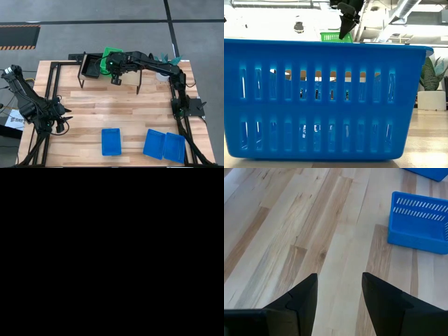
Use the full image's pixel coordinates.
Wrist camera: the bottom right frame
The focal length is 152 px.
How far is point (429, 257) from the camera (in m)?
0.33
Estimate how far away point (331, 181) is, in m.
0.44
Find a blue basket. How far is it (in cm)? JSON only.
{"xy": [429, 224], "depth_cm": 36.6}
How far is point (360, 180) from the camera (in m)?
0.44
